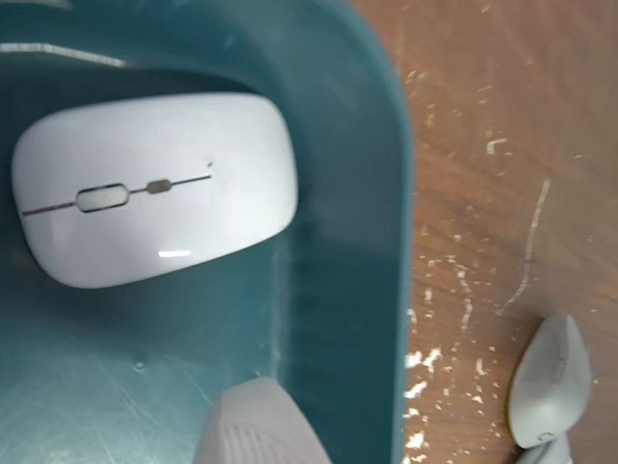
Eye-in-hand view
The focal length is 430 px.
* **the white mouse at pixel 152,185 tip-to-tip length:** 4.0 inches
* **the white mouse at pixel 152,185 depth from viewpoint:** 5.5 inches
